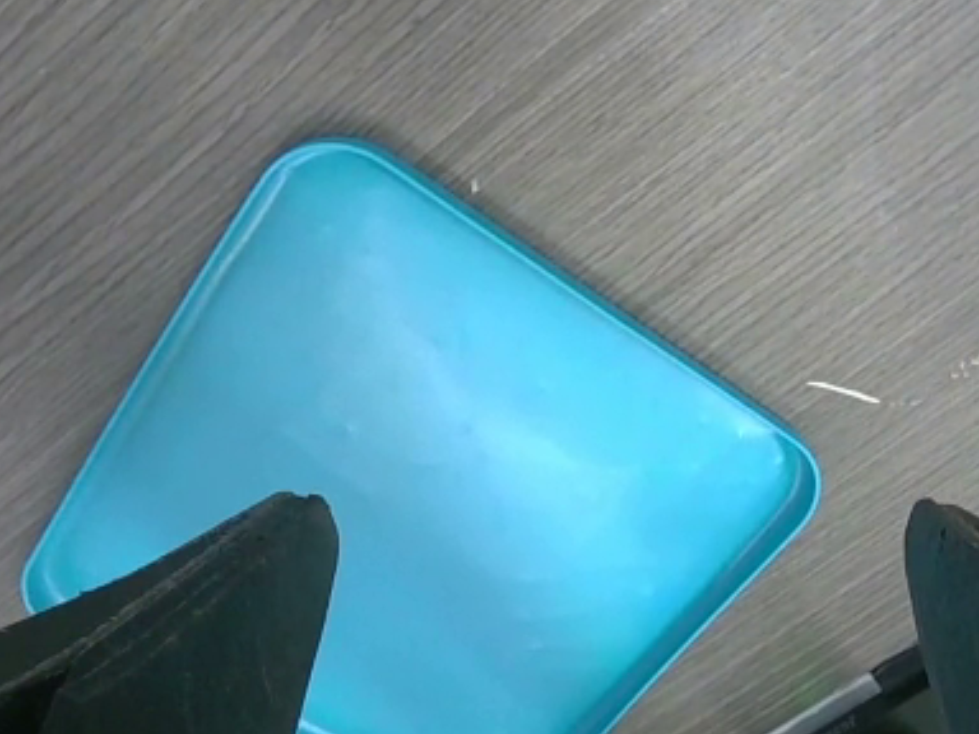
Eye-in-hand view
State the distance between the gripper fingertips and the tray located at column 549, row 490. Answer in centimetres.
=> I estimate 16.2 cm.
